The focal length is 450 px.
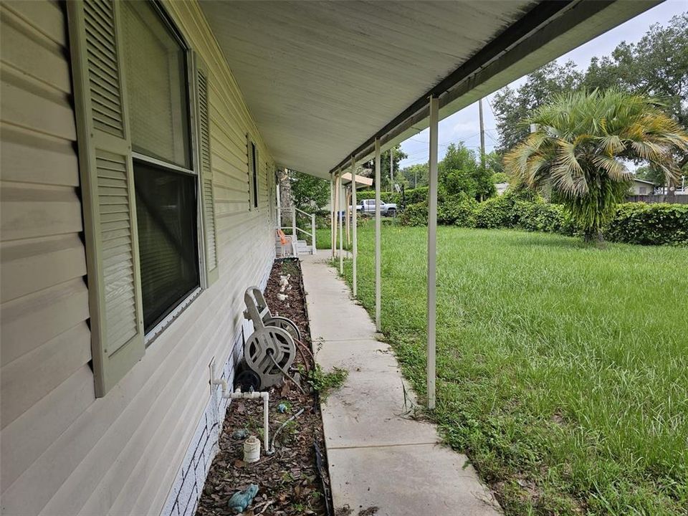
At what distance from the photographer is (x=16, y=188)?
0.89 m

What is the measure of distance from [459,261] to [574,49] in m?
7.90

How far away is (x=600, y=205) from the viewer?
11.5 metres

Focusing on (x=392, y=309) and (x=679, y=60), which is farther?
(x=679, y=60)

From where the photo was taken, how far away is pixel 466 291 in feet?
22.1

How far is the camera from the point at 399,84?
2.69 metres

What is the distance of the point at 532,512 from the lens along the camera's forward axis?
7.11 feet

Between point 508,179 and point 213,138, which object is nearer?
point 213,138

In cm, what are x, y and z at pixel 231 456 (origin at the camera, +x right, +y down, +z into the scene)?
(-70, 123, 278)

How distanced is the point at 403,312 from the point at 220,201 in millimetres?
3134

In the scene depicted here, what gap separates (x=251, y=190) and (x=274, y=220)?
19.1 feet

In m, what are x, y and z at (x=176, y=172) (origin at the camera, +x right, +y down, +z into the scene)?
(-0.79, -0.41, 2.13)

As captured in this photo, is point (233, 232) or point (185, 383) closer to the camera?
point (185, 383)

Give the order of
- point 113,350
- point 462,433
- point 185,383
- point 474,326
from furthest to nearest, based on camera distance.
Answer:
1. point 474,326
2. point 462,433
3. point 185,383
4. point 113,350

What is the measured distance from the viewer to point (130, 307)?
4.58 feet

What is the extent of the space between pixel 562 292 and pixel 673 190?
913 inches

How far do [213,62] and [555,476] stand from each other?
3270mm

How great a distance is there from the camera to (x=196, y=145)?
2.42m

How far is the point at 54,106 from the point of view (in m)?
1.04

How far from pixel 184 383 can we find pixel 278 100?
2.93 metres

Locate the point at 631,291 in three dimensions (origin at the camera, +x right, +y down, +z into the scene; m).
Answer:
(4.01, 0.47, 6.27)

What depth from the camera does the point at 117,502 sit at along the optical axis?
131 centimetres

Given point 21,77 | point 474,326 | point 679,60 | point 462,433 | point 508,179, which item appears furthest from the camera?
point 679,60
